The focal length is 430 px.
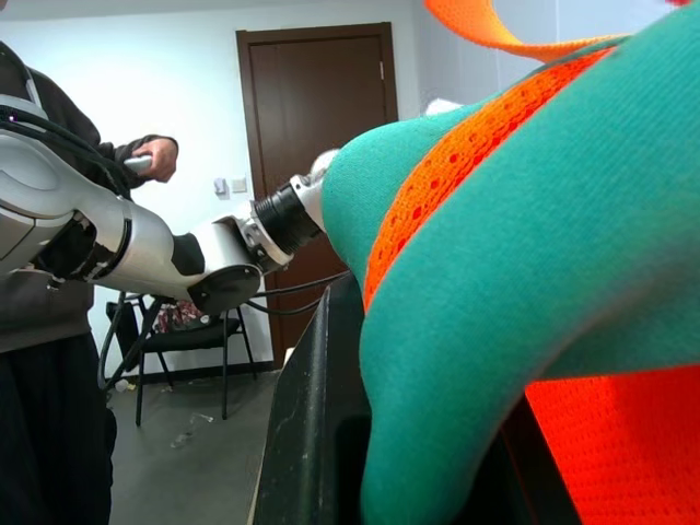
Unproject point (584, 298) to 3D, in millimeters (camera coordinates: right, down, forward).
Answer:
(27, 4, 48)

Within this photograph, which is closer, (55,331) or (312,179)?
(312,179)

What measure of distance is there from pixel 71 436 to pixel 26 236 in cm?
84.7

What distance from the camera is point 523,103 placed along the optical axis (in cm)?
6.0

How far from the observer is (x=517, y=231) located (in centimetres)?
4.8

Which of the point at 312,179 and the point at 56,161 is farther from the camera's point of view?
the point at 312,179

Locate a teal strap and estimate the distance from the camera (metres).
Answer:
[526, 263], 0.047 metres

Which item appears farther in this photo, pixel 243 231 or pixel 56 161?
pixel 243 231

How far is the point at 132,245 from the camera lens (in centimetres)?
32.2

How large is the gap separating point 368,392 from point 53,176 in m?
0.287

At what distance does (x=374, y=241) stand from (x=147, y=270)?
1.015 ft

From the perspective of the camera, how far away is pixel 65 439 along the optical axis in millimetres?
899

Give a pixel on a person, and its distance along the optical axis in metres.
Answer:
(49, 328), 0.890 metres

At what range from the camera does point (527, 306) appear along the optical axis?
48mm

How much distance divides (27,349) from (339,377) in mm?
1051

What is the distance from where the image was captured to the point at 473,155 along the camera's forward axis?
6.0 cm

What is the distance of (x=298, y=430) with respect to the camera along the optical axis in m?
0.060

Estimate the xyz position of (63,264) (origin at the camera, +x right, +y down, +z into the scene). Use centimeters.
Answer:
(-19.2, 0.2, 29.3)

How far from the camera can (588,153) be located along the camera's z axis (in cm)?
4.6
